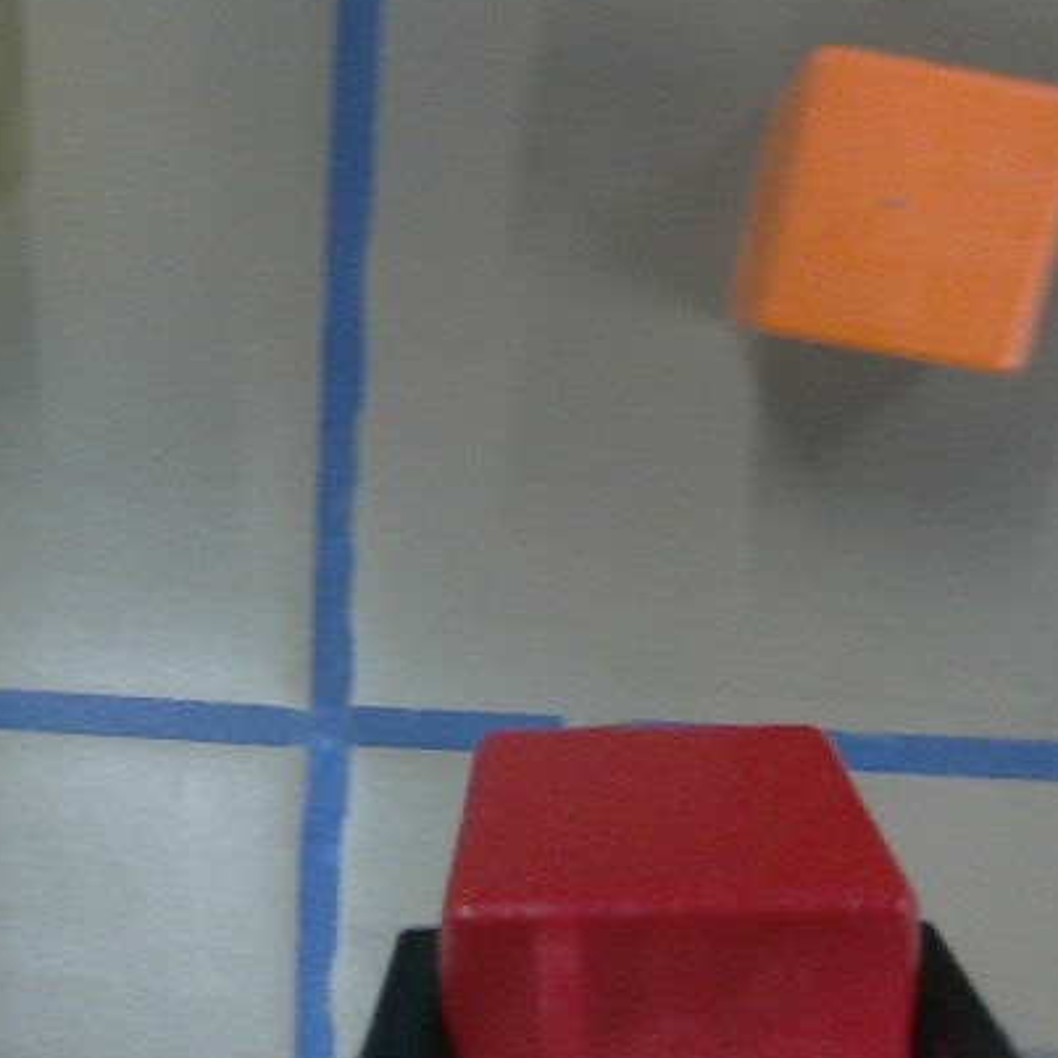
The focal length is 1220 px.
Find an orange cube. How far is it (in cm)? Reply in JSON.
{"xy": [922, 211], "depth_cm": 21.5}
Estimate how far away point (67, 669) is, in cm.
28.5
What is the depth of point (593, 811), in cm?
14.4
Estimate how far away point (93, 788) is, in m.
0.290
